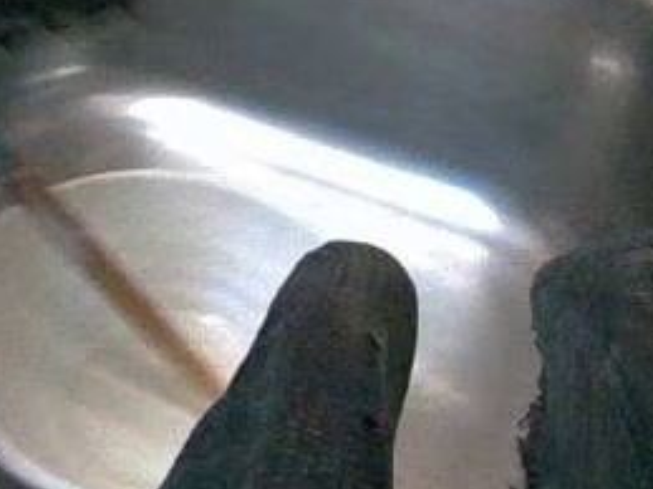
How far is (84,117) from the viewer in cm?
51.4

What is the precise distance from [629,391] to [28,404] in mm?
327

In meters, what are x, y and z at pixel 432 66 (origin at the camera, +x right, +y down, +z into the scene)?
(0.050, -0.085, 0.477)

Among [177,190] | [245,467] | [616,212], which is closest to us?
[245,467]

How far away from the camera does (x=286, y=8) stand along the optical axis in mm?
493

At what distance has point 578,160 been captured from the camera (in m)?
0.448

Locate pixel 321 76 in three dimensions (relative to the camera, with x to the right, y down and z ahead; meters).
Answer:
(-0.002, -0.084, 0.503)

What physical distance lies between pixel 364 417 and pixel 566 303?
2.9 cm

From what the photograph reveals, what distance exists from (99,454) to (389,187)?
8.06 inches

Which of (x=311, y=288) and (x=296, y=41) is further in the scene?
(x=296, y=41)

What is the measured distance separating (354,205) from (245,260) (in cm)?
6.7

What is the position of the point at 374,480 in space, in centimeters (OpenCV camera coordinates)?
(0.3, 1.6, 6.9)

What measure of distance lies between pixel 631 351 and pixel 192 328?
1.205ft

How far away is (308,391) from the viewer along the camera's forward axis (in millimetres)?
74

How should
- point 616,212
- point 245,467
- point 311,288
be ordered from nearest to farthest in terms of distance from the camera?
point 245,467 < point 311,288 < point 616,212

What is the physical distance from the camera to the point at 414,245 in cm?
48.5

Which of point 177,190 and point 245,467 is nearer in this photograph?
point 245,467

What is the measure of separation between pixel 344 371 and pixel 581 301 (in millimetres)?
26

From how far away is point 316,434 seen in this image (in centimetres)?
7.0

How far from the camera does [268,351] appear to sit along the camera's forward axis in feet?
0.268

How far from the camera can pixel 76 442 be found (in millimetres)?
367

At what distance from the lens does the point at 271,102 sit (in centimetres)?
51.9

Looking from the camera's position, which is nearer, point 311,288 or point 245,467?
point 245,467
